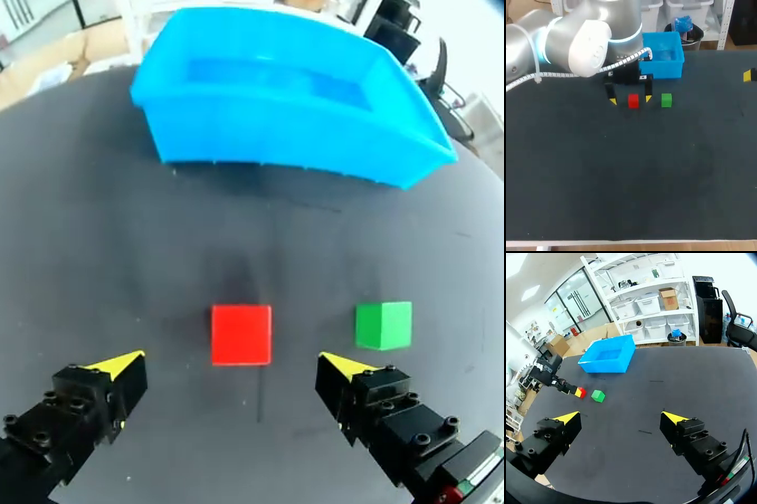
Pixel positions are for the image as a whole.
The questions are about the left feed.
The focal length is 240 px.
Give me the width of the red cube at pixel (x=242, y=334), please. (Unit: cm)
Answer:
Around 3.0 cm, I'd say.
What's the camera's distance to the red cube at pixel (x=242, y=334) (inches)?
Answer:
It's roughly 4.4 in from the lens.
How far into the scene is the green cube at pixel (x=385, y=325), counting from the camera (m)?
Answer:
Maybe 0.119 m.
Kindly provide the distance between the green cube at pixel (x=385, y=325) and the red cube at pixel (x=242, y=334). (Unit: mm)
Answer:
About 89 mm.
